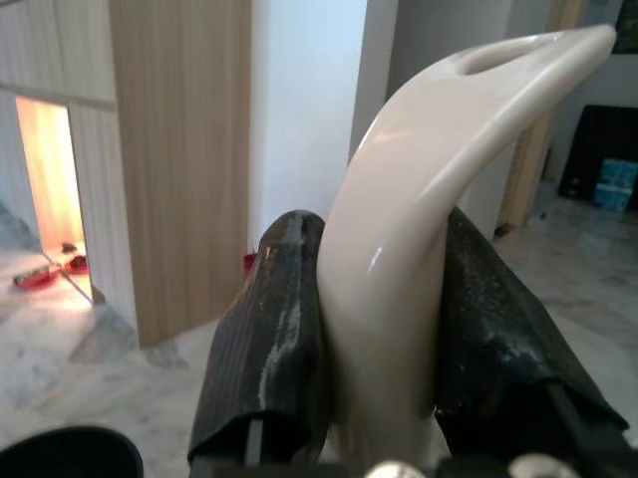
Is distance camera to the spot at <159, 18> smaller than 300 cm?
yes
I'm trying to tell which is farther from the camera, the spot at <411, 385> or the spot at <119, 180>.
the spot at <119, 180>
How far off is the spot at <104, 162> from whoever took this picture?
about 116.8 cm
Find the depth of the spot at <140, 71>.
about 104.9 cm
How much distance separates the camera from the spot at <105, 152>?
about 114.6 cm
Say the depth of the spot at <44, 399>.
about 109.1 cm
